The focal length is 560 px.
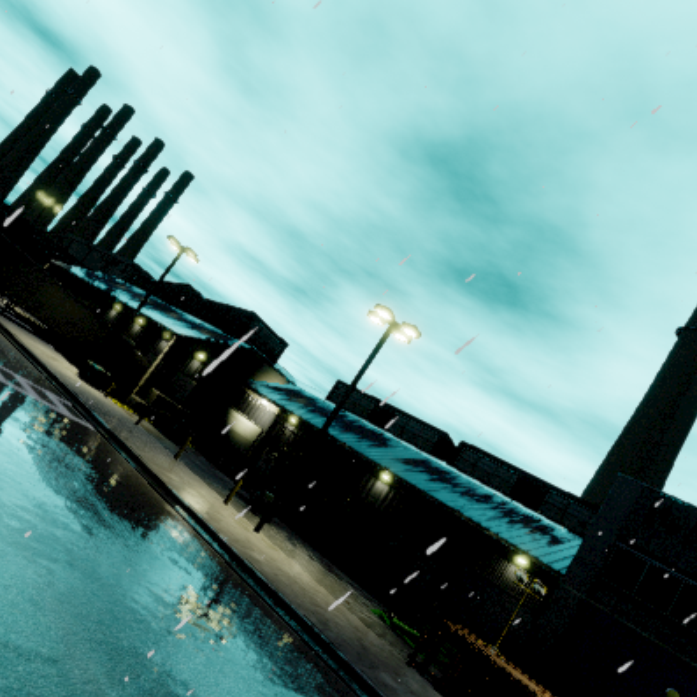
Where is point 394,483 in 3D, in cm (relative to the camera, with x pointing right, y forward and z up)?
(272, 3650, -873)

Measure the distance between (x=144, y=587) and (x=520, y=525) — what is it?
23335 mm

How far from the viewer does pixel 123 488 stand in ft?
48.8

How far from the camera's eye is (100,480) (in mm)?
14124

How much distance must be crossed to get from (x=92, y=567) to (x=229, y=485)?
2284 cm

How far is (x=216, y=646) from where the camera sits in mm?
9208

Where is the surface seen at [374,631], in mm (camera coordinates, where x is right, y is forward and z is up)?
(790, 19290, -9634)

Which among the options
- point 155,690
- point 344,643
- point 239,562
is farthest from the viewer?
point 239,562

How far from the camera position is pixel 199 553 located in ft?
45.6

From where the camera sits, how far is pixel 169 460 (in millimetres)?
23432

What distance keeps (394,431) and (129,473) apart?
27076mm

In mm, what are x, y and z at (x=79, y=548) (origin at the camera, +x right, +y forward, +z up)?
(-4571, 9095, -3405)

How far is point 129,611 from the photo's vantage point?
8.17m

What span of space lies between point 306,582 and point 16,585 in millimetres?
12913

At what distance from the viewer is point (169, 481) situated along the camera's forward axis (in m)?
18.8

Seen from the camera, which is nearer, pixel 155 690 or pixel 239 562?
pixel 155 690

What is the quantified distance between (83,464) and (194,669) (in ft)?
27.2

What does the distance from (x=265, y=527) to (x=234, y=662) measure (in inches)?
646

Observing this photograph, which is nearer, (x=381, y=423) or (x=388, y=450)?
(x=388, y=450)

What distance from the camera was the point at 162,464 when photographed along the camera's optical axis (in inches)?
839

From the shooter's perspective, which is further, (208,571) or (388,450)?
(388,450)

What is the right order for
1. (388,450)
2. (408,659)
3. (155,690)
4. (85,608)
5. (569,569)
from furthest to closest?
(388,450)
(569,569)
(408,659)
(85,608)
(155,690)

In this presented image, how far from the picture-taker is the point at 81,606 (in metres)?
7.33
